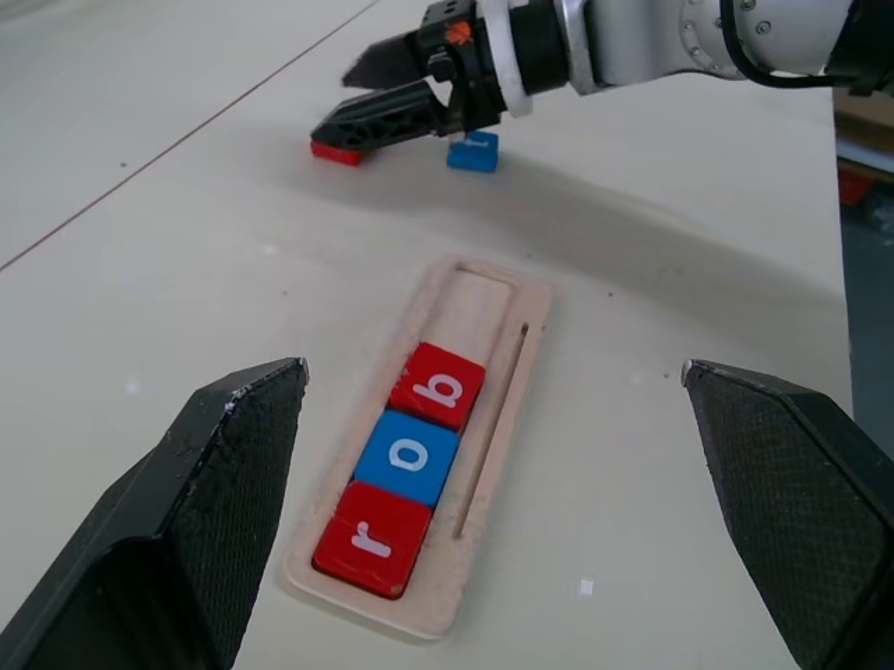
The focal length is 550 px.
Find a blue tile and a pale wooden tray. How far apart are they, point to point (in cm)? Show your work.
Blue tile: pixel (408, 454), depth ≈ 20.2 cm
Pale wooden tray: pixel (479, 310), depth ≈ 25.8 cm
Difference in the image plane ≈ 6.3 cm
Depth difference = 25.8 - 20.2 = 5.6 cm
Distance = sqrt(difference in the image plane^2 + depth difference^2) = sqrt(6.3^2 + 5.6^2) = 8.4 cm
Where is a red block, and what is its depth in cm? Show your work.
Position in the image: (373, 536)
Opposite edges: (354, 583), (390, 494)
Size in the image = sqrt((390 - 354)^2 + (583 - 494)^2) = 96 px
Real size ≈ 3.1 cm
Distance = focal length * real size / size in the image = 550 * 3.1 / 96 = 17.8 cm
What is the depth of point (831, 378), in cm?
25.6
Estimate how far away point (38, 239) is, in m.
0.262
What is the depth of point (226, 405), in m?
0.073
